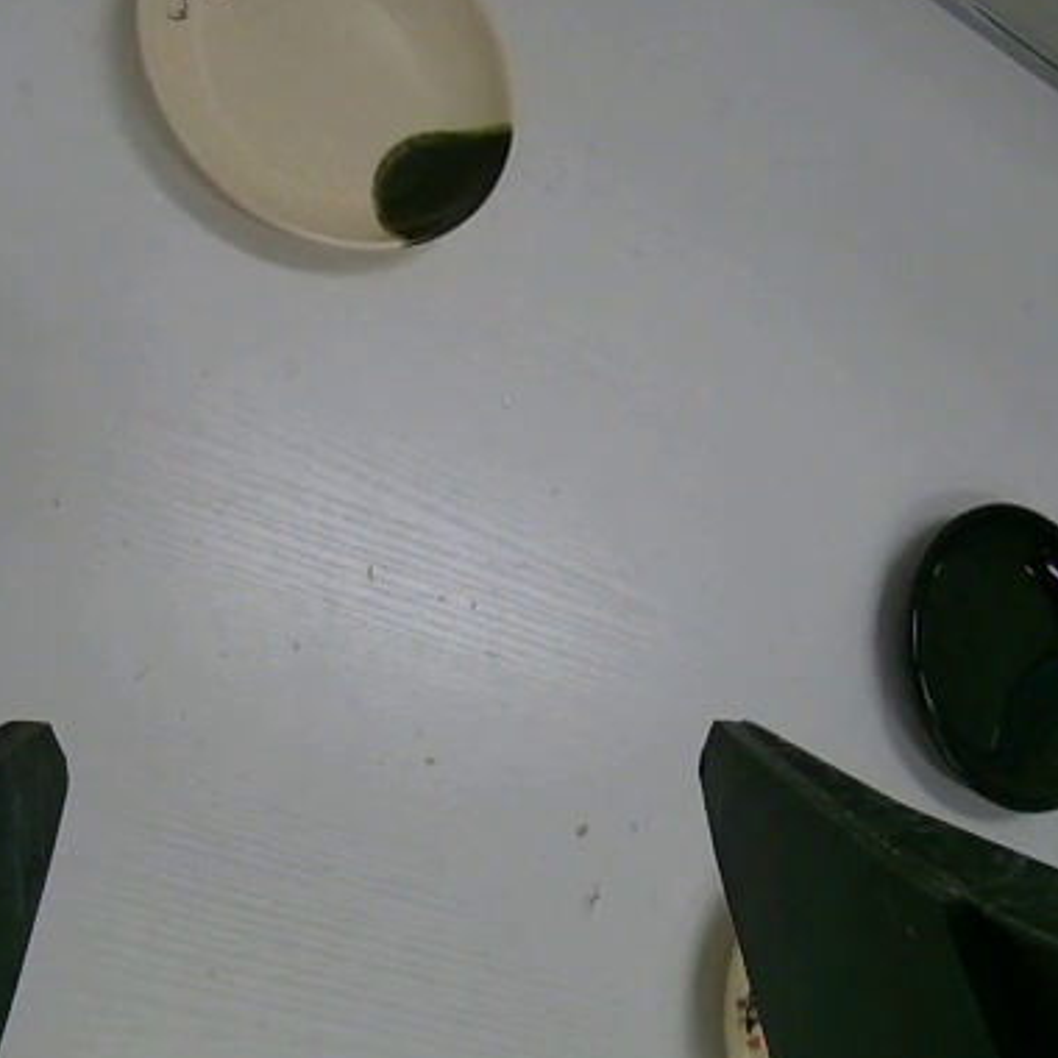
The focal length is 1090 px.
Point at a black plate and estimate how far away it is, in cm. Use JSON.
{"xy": [1014, 644], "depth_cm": 53.1}
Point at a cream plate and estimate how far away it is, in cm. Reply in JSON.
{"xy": [329, 79], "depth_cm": 41.9}
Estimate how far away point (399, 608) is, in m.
0.405
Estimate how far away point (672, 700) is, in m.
0.451
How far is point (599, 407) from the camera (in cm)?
45.5
